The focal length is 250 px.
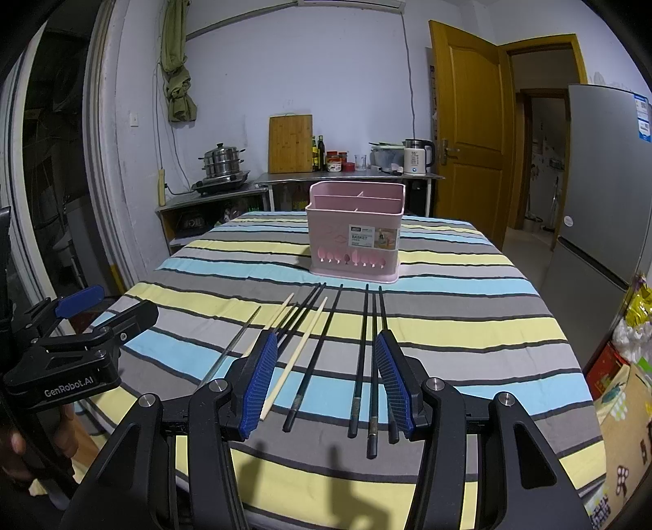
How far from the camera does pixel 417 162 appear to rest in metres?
1.357

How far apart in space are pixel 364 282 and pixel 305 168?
1498mm

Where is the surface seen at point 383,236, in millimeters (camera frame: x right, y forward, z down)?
(85, 350, -54)

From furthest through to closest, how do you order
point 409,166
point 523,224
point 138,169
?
point 523,224 → point 409,166 → point 138,169

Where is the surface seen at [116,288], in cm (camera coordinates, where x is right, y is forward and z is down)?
(-134.1, 121.2, 9.2)

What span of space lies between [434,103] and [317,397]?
2.184 m

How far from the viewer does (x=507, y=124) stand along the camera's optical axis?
131.2cm

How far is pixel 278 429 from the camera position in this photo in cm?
18.4

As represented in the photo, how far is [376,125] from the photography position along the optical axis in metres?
1.621

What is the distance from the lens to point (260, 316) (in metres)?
0.322

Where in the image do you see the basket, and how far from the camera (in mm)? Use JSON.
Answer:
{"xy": [354, 236], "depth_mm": 364}

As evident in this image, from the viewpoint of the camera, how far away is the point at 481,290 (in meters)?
0.331

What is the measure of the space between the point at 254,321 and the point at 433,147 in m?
1.535

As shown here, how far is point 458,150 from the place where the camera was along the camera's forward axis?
55.80 inches

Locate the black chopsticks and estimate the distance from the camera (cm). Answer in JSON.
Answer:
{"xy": [361, 356], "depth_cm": 25.7}

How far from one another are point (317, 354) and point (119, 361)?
265 millimetres

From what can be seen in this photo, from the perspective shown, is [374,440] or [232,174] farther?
[232,174]

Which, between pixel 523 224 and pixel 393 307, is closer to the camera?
pixel 393 307

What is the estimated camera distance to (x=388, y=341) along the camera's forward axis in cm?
10.4
